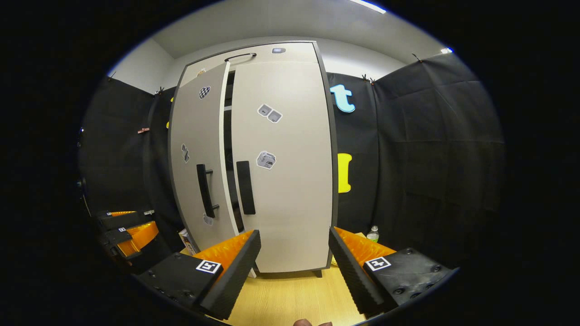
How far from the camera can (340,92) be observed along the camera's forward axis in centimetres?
95.5

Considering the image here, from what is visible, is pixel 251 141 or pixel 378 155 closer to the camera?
pixel 251 141

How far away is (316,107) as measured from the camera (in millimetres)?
357

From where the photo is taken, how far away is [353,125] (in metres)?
1.00

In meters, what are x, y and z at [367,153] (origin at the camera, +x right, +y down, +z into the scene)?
(0.613, -0.117, 1.037)

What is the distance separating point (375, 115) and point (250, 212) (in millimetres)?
1229

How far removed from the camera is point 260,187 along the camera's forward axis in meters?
0.37

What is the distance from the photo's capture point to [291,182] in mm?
373

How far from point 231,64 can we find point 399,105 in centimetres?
106.4

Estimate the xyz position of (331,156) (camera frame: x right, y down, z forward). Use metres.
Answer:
(0.110, -0.031, 0.375)

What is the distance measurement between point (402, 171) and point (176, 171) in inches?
48.62

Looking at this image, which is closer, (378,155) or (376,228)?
(376,228)

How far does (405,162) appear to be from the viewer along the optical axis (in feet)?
2.56

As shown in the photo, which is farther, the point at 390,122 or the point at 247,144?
the point at 390,122

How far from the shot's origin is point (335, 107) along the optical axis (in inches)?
38.48

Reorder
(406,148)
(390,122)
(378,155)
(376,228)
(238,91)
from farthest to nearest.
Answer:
(378,155), (390,122), (406,148), (376,228), (238,91)

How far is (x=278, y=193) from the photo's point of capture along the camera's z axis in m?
0.37

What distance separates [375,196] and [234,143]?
1.20 meters

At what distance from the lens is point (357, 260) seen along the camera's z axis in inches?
2.85

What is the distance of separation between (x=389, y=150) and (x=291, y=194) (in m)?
0.97

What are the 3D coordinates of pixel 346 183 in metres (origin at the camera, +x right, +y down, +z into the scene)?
(0.430, 0.148, 1.046)

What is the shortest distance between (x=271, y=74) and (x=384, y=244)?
1.49m

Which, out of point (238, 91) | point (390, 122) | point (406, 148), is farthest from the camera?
point (390, 122)
